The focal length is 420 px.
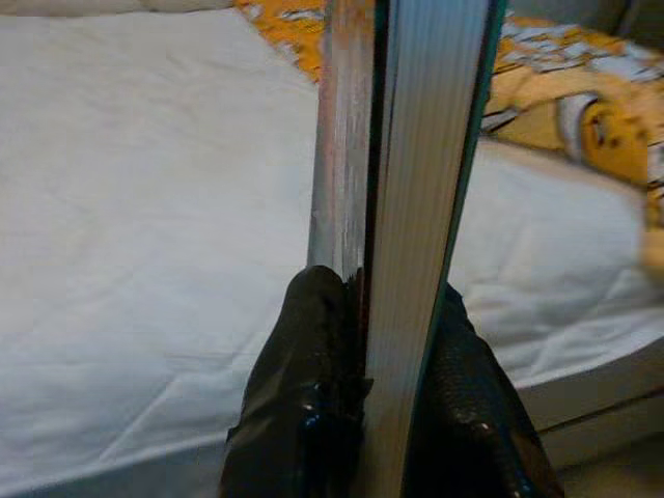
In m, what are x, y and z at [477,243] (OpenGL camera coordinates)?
(0.161, 0.002, -0.466)

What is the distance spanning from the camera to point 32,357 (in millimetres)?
334

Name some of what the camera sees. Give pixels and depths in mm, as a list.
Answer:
- upright book (410,187): 57 mm

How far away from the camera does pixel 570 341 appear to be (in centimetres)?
47.1

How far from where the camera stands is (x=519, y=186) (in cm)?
53.6

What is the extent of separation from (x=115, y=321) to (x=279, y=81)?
22.39 inches

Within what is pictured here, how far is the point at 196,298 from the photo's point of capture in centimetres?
37.9

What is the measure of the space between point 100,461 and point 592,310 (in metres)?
0.52

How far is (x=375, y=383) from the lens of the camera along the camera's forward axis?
6.3 cm

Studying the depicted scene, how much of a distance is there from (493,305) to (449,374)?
1.364 feet

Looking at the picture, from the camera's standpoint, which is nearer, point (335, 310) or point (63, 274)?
point (335, 310)

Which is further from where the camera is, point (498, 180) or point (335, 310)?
point (498, 180)

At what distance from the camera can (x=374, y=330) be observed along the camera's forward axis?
0.200 ft

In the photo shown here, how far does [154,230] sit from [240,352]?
16.2 centimetres

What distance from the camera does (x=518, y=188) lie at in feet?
1.75

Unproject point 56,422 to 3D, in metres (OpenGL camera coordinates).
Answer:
(-0.219, -0.141, -0.331)

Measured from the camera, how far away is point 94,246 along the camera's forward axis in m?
0.41

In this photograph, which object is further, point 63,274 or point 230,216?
point 230,216
